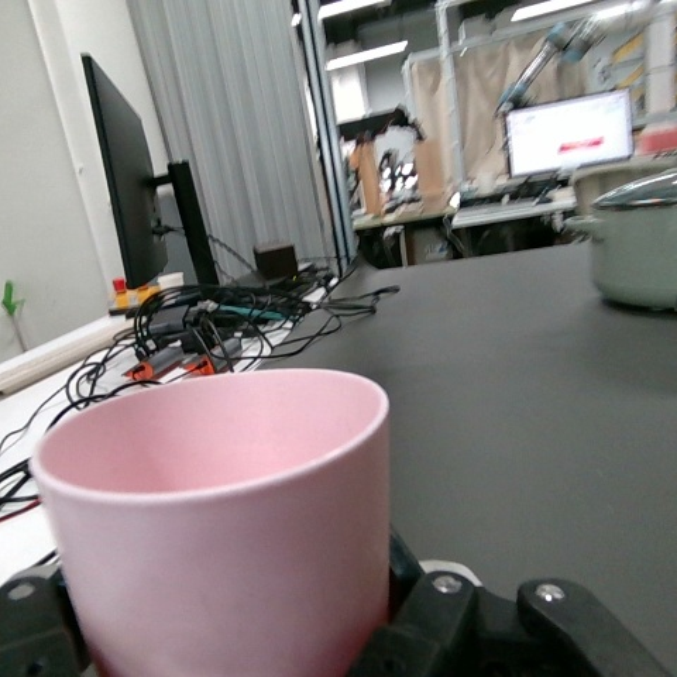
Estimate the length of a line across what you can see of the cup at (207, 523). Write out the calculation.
True span ≈ 6.8 cm
Endpoints: (50, 523), (388, 523)
Apparent span = 388 − 50 = 338 px
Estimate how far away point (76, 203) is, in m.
2.27
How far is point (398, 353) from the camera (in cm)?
73.4
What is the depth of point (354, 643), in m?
0.11
